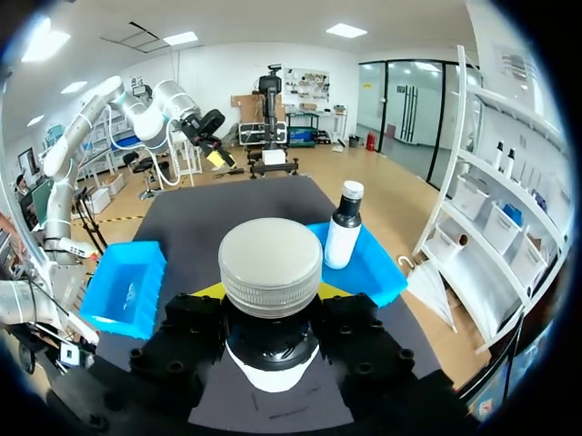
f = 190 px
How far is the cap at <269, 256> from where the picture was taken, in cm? 7.7 centimetres or so.
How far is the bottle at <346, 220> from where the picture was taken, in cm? 35.1 centimetres or so.
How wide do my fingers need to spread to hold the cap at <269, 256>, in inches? Close to 1.6 inches.
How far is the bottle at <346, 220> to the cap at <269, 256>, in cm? 30.4 centimetres or so.
